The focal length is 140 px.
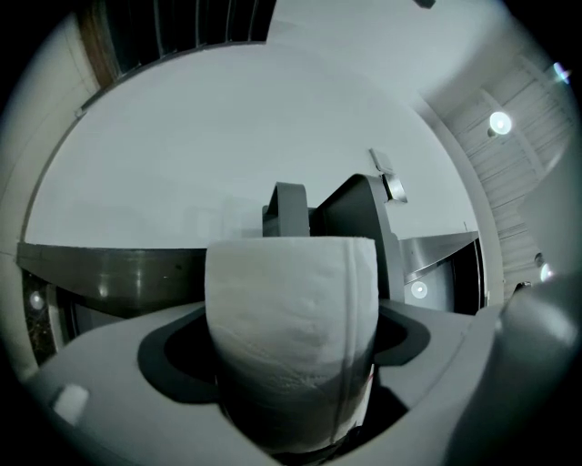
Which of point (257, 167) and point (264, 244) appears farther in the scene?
point (257, 167)

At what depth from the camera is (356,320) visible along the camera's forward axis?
63mm

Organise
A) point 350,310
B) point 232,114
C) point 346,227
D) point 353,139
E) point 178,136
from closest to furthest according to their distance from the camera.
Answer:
point 350,310, point 346,227, point 178,136, point 232,114, point 353,139

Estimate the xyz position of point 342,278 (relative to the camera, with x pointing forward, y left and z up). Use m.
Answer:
(0.066, -0.026, -0.024)

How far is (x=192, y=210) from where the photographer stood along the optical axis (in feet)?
0.644

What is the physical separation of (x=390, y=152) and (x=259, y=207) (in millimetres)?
549

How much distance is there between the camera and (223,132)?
0.236 m

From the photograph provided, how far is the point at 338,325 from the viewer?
0.063 metres

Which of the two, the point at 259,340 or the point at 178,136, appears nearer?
the point at 259,340

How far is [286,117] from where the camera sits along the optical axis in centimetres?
29.3

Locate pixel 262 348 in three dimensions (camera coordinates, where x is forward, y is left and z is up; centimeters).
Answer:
(6.3, 1.6, -6.6)

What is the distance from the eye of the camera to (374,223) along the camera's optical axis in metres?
0.097

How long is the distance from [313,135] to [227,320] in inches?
15.33

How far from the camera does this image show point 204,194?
0.674 feet

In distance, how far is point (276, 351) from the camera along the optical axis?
2.45 inches

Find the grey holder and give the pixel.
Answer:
[289, 211]

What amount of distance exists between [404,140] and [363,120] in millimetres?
330

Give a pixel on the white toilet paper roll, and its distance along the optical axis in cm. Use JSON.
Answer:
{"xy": [291, 337], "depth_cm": 6.3}

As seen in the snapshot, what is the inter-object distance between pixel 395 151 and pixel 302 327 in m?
0.686
